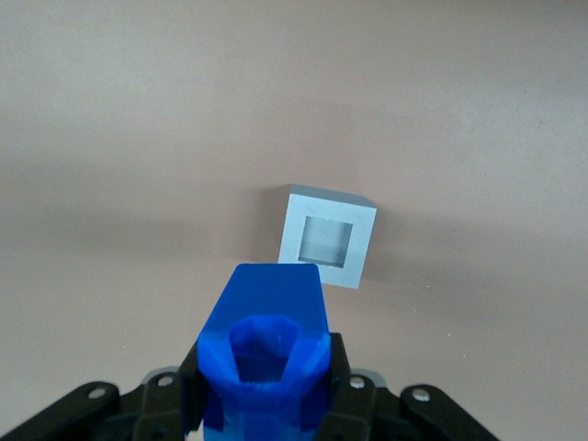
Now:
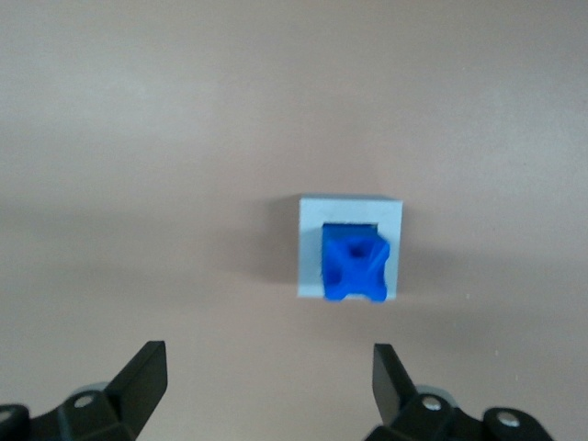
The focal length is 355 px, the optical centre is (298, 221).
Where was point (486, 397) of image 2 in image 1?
[435, 368]
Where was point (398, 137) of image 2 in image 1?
[377, 143]
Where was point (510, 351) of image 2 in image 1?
[458, 332]
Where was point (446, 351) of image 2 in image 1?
[404, 329]
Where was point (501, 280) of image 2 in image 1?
[456, 272]
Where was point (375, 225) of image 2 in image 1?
[350, 224]
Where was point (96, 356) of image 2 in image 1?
[101, 316]
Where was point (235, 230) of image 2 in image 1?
[229, 214]
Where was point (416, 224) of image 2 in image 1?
[387, 220]
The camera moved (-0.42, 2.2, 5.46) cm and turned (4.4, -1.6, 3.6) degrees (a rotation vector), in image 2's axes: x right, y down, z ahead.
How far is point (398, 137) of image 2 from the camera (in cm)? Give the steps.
In image 1: (377, 143)
Lens distortion: small
Without the rotation = (377, 143) rotated by (-4.4, 1.6, -3.6) degrees = (382, 166)
Disparity in y = 166 − 137 = 29 px
Pixels from centre = 166 − 221 = -55 px
Depth = (focal length × move down − pixels from centre × move ahead) / disparity = (355 × 2.2 − (-55) × 5.46) / 29 = (781 − (-300.3)) / 29 = 1081.3 / 29 = 37.3 cm
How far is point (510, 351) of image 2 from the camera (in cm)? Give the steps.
In image 1: (458, 332)
Lens distortion: small
Without the rotation = (458, 332) rotated by (-4.4, 1.6, -3.6) degrees = (482, 353)
Disparity in x = 482 − 510 = -28 px
Pixels from centre = 482 − 298 = 184 px
Depth = (focal length × move right − pixels from centre × move ahead) / disparity = (355 × (-0.42) − 184 × 5.46) / (-28) = (-149.1 − 1004.64) / (-28) = -1153.74 / (-28) = 41.2 cm
